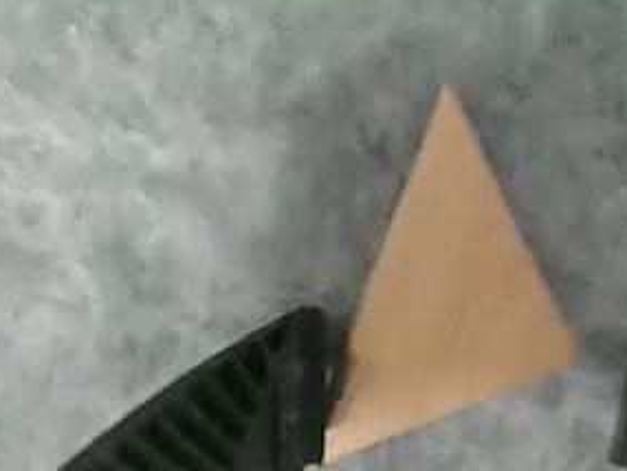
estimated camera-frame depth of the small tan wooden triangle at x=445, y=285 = 118mm
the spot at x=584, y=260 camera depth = 116mm
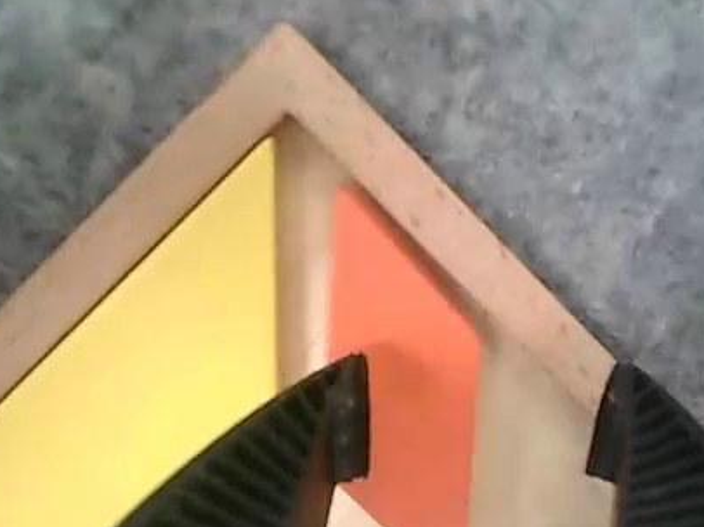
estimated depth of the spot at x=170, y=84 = 130mm
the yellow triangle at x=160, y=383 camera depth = 133mm
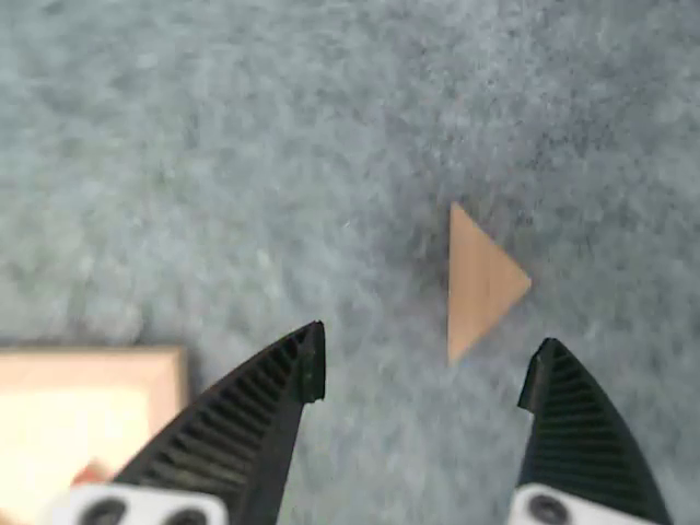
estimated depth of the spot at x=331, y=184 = 158mm
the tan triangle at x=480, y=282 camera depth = 153mm
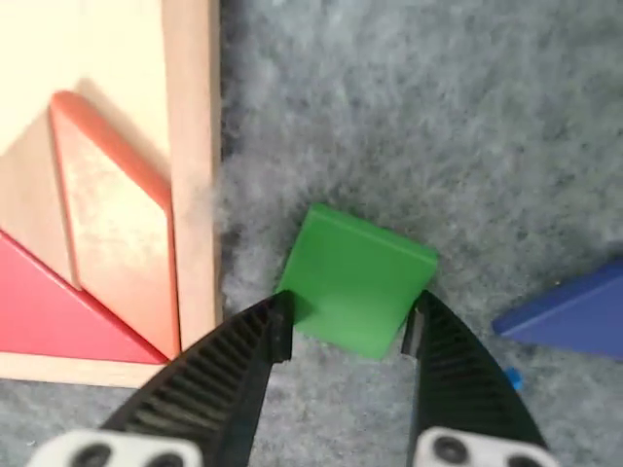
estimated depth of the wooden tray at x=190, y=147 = 102mm
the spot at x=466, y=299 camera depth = 126mm
